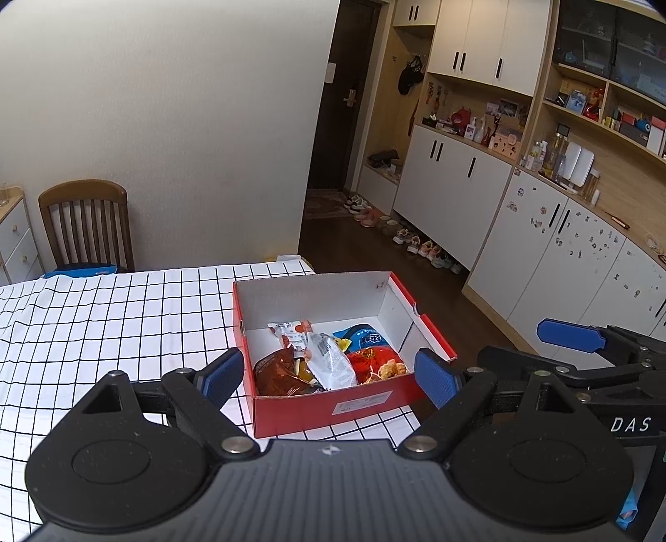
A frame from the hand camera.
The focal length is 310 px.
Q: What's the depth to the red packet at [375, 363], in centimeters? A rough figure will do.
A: 43
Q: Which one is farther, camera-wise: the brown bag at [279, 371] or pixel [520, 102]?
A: pixel [520, 102]
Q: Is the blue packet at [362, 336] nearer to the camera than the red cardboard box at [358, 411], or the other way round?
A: red cardboard box
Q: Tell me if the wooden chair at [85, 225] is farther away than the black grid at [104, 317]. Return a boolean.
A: True
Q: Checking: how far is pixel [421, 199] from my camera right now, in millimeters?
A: 2325
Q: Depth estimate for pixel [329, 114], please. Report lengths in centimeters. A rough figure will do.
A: 271
